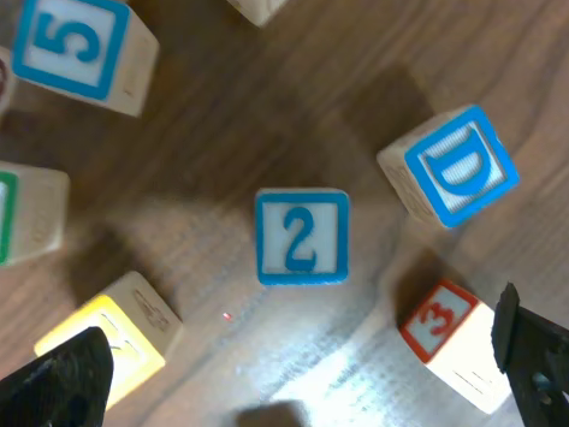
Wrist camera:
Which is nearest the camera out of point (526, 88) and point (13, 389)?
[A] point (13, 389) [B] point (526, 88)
A
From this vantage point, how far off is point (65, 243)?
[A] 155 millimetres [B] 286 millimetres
A
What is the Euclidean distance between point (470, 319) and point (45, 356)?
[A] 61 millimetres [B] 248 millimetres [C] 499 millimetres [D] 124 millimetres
D
